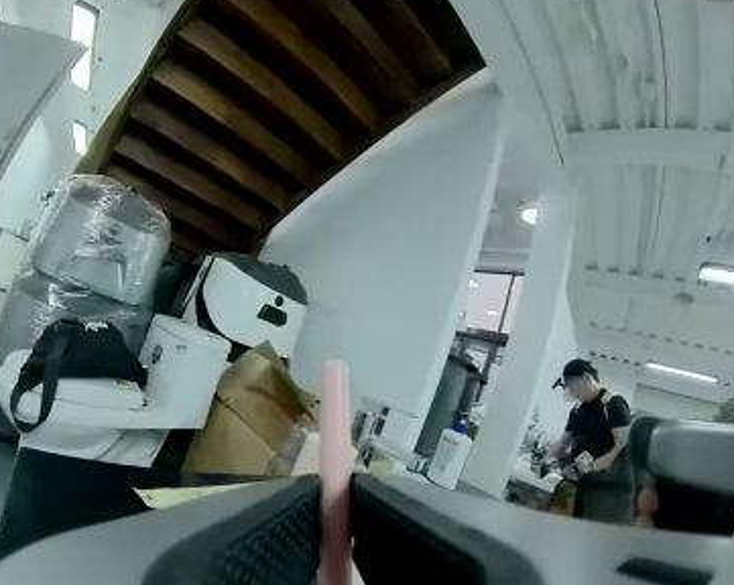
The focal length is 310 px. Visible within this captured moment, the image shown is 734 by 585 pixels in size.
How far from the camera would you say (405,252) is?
59.20 inches

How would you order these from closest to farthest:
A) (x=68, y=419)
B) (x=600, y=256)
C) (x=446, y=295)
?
1. (x=68, y=419)
2. (x=446, y=295)
3. (x=600, y=256)

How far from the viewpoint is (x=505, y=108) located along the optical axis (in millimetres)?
1508

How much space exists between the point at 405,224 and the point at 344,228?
466mm

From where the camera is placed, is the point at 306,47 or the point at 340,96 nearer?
the point at 306,47

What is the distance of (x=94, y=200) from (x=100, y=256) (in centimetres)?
22.2

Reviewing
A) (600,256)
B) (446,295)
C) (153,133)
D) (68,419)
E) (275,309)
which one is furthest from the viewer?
(600,256)

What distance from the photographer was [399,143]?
1913 mm

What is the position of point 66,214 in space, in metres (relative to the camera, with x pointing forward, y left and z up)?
(0.813, 1.080, 0.321)

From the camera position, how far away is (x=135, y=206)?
101.3 centimetres

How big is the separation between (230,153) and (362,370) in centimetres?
159.7

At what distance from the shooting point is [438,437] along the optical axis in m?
1.530

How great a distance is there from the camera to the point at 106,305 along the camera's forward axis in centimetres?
92.9

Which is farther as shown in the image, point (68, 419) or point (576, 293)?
point (576, 293)

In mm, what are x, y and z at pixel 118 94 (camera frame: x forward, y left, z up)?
(2476, 2630, 2284)

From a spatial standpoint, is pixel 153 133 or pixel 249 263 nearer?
pixel 249 263

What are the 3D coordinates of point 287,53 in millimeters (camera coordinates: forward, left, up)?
(1348, 373, 1235)

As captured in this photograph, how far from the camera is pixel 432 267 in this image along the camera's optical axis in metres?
1.373

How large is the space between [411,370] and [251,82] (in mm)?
1651

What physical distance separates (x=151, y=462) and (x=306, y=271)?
4.607ft

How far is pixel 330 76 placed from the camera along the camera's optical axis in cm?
149.9

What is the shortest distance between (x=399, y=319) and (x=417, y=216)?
0.556 meters

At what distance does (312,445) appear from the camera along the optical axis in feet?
1.333
